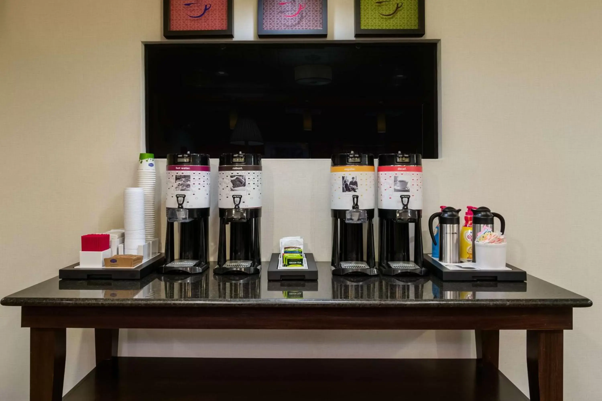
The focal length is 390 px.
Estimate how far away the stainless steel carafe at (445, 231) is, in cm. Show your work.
Edge pixels: (446, 206), (446, 263)
Real size ≈ 22.1 cm
Size in the image = 263 − 206 = 57 px
Depth = focal length × real size ÷ size in the image = 390 × 22.1 ÷ 57 = 151.2 cm
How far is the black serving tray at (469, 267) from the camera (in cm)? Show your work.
Edge pixels: (424, 266), (526, 278)
Real size ≈ 37.1 cm
Size in the image = √((526 − 424)² + (278 − 266)²) = 103 px
Depth = focal length × real size ÷ size in the image = 390 × 37.1 ÷ 103 = 140.5 cm
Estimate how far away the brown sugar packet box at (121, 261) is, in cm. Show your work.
Edge pixels: (104, 261), (142, 261)
Real size ≈ 14.4 cm
Size in the image = 142 − 104 = 38 px
Depth = focal length × real size ÷ size in the image = 390 × 14.4 ÷ 38 = 147.8 cm
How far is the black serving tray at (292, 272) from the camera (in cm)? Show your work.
Edge pixels: (267, 268), (317, 268)
Real size ≈ 18.1 cm
Size in the image = 317 − 267 = 50 px
Depth = focal length × real size ÷ size in the image = 390 × 18.1 ÷ 50 = 141.2 cm
